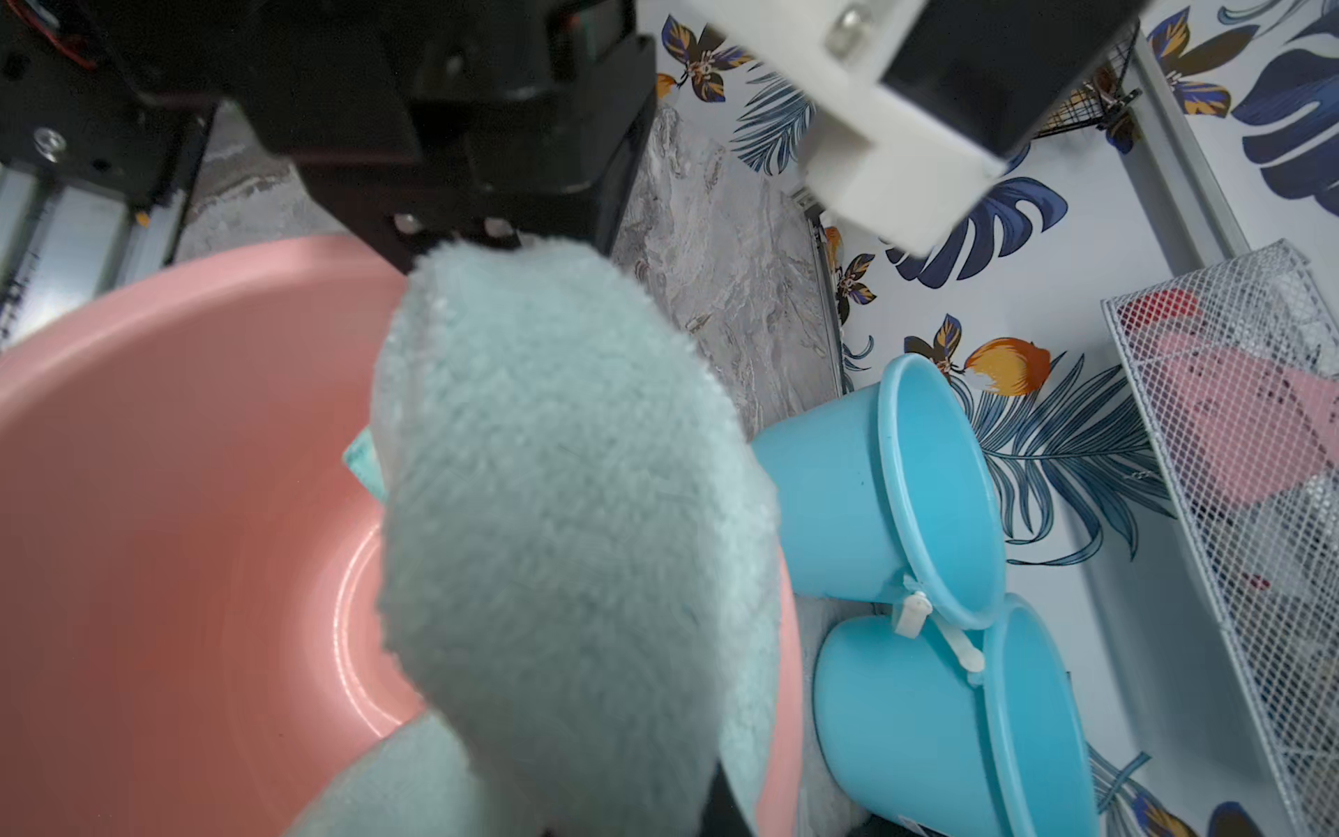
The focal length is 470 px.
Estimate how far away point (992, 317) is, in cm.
62.9
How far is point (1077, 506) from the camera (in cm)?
52.5
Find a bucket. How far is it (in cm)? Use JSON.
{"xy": [964, 759], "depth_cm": 35.9}
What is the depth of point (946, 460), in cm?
48.7
